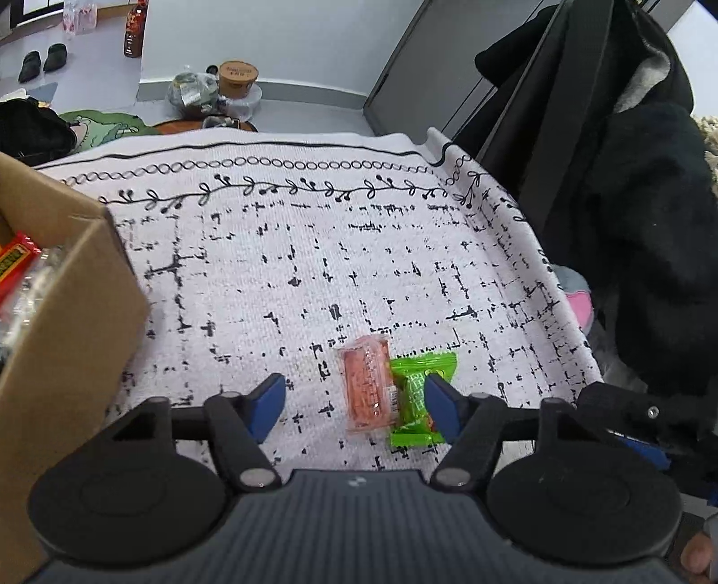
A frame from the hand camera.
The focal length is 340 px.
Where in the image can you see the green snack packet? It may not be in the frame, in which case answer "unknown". (414, 395)
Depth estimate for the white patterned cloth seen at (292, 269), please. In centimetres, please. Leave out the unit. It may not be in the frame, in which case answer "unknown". 22.1
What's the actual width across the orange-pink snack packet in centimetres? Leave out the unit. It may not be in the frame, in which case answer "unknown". 2.9
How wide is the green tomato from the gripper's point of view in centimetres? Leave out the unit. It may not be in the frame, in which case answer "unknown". unknown
